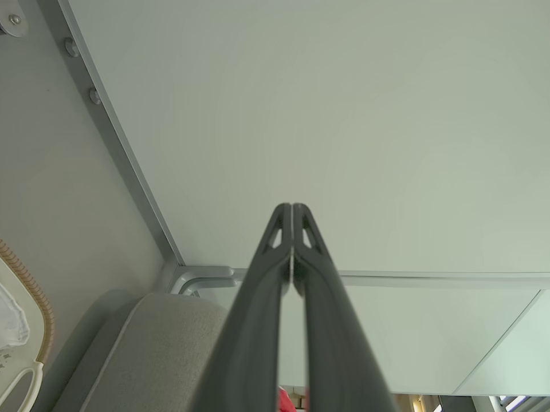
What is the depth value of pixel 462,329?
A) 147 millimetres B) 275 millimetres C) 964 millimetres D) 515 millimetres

C

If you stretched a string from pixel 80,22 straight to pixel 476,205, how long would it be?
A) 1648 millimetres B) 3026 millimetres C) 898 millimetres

C

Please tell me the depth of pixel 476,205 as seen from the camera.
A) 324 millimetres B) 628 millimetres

B

